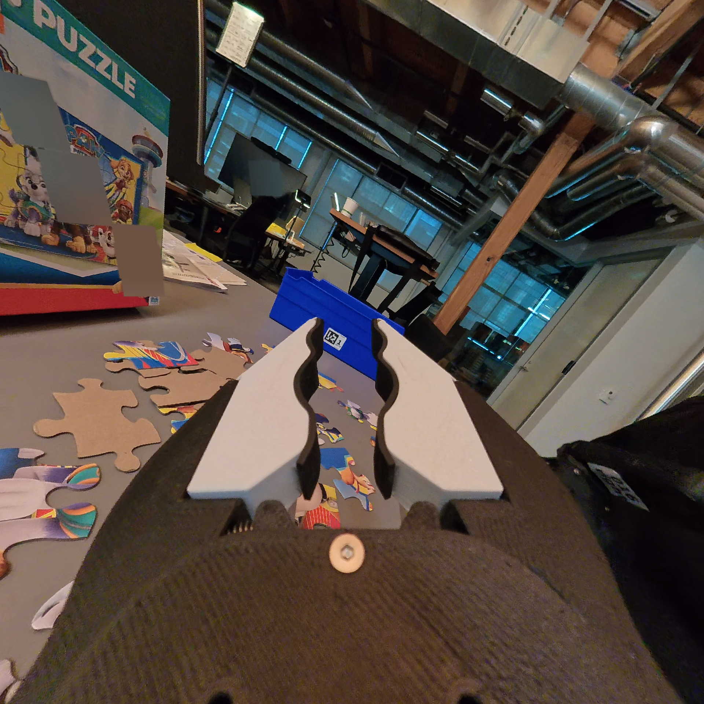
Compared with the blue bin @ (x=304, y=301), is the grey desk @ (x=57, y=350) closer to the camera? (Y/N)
Y
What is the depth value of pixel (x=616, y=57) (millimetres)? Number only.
2262
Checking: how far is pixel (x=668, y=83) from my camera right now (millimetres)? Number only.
2253
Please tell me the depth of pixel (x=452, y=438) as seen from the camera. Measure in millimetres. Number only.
76
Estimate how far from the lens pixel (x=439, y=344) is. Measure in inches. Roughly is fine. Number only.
108
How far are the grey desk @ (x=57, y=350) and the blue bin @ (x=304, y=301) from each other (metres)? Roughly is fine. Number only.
0.37
